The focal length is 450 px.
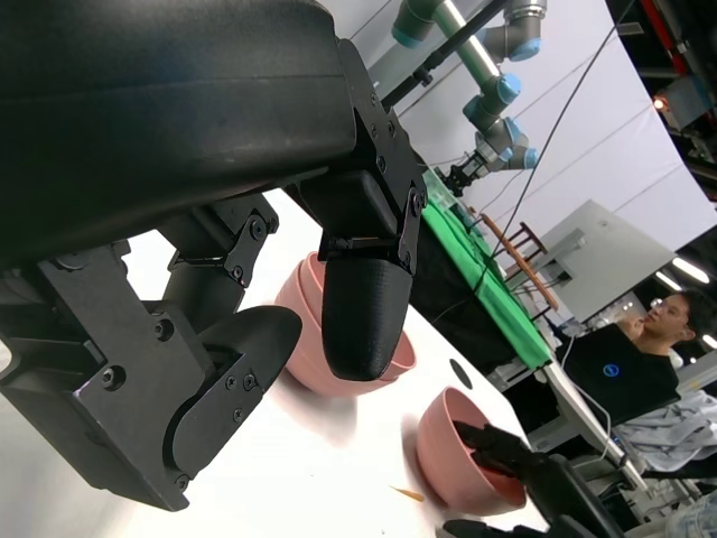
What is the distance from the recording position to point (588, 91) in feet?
6.44

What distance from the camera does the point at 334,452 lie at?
0.32m

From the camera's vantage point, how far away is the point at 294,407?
1.028ft

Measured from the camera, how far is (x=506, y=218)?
2064 mm

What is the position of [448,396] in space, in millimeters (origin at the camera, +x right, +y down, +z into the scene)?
(82, 125, 436)

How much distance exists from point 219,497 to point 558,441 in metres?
1.36

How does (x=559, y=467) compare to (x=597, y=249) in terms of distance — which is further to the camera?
(x=597, y=249)

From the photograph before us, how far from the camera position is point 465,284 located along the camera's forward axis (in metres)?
1.09

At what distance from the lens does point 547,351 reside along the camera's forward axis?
115.6 cm

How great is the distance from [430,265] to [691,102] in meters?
3.19

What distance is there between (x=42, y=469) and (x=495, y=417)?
26.56 inches

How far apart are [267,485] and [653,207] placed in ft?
7.75

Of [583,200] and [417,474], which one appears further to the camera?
[583,200]

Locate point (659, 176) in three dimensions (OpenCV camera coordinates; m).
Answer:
(1.369, -0.431, 2.046)

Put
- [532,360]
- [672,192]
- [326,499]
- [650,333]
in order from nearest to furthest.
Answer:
[326,499] < [532,360] < [650,333] < [672,192]

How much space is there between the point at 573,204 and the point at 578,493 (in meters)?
2.01

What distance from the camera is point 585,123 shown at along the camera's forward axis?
200.3 cm

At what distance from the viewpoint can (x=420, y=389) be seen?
0.54m

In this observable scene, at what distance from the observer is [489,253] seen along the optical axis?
1489mm

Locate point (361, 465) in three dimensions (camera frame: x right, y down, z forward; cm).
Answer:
(-0.3, 14.7, 33.1)

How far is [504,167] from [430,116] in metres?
0.51

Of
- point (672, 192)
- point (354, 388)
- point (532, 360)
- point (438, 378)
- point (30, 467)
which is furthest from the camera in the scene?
point (672, 192)

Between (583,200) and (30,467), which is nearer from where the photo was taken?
(30,467)
